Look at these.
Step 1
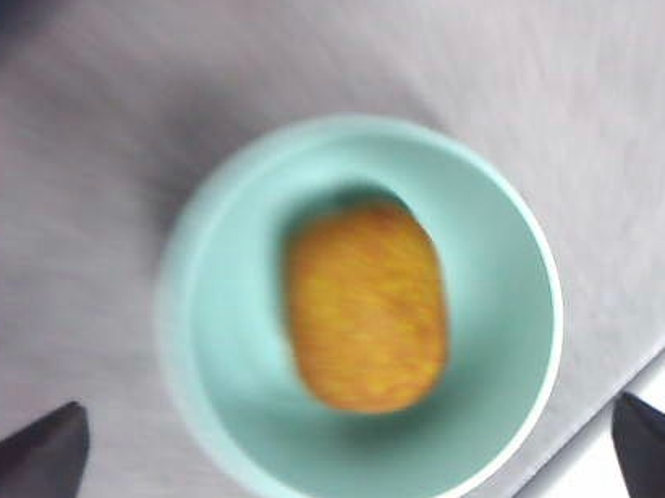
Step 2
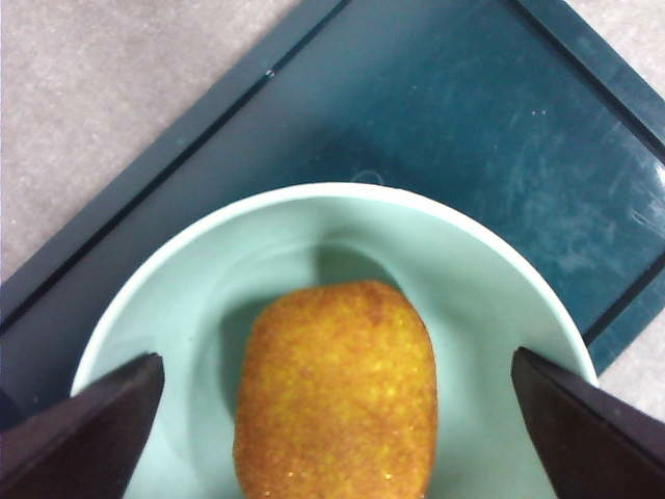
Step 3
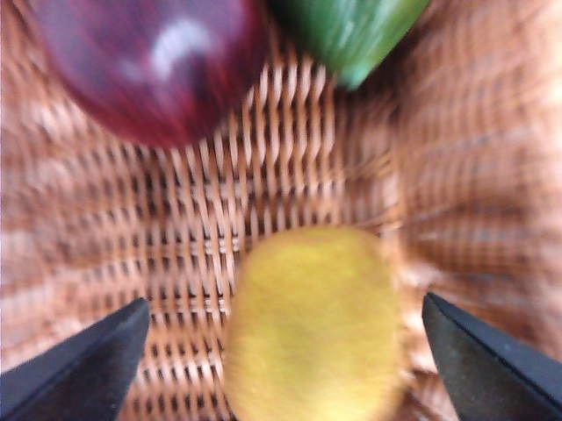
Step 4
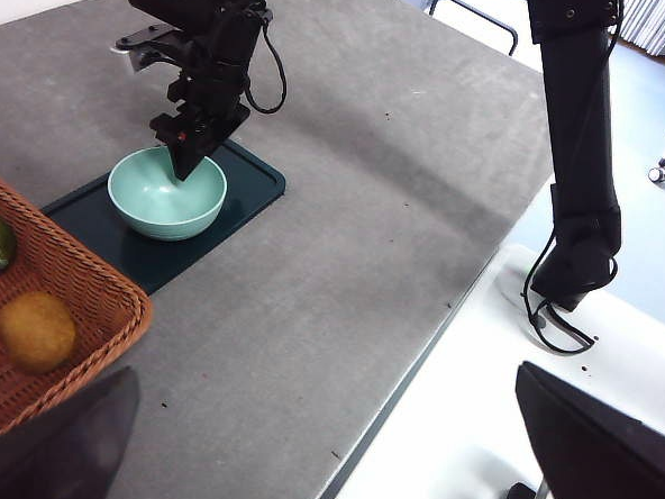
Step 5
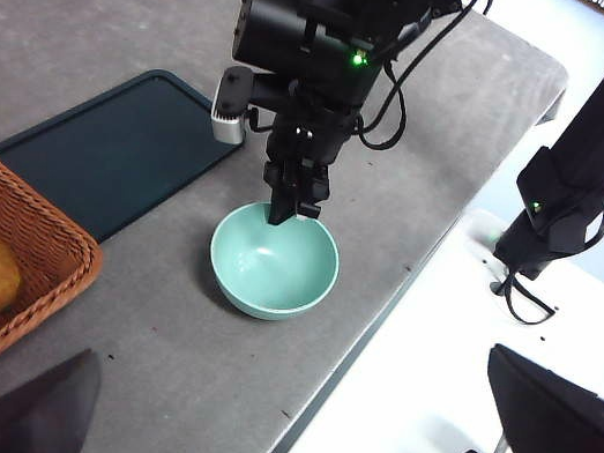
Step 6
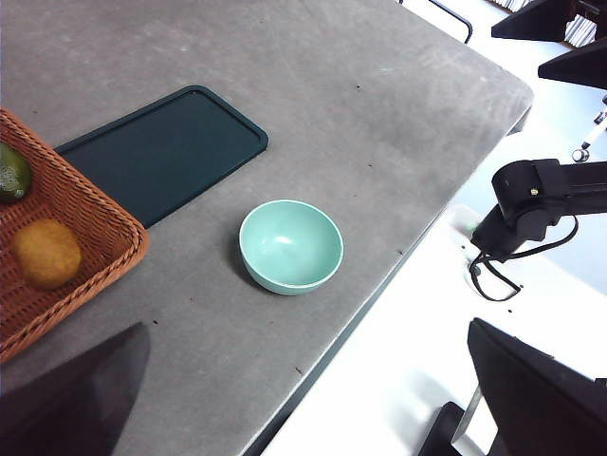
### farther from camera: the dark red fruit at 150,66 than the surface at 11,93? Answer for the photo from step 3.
No.

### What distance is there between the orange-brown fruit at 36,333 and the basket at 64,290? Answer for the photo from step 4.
About 0.075 m apart.

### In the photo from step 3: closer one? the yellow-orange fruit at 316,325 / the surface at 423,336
Should be the yellow-orange fruit at 316,325.

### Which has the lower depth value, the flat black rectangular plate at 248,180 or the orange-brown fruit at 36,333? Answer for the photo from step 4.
The orange-brown fruit, it seems.

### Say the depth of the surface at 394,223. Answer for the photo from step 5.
It's about 0.621 m away.

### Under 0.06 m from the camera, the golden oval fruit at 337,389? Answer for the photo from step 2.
No.

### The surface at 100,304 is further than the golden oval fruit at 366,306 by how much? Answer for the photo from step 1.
The surface at 100,304 sits 0.040 m further back.

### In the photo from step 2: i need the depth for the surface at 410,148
Roughly 0.168 m from the viewpoint.

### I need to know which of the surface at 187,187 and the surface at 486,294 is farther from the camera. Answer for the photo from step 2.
The surface at 187,187, it's more distant.

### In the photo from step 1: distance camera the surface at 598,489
Looks like 0.282 m.

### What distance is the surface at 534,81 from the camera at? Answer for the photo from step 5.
0.891 m.

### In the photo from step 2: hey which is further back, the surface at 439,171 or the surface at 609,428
The more distant is the surface at 439,171.

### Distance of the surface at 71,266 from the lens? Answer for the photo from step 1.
I'd say 0.268 m.

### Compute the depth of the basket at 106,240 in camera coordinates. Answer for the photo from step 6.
Depth: 0.460 m.

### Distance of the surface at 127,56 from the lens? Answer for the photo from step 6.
The surface at 127,56 sits about 0.686 m away.

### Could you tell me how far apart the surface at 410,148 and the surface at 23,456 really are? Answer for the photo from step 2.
I get 0.138 m.

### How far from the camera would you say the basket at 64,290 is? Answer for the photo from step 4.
0.485 m.

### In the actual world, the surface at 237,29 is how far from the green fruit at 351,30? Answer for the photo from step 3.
Around 0.030 m, point to point.

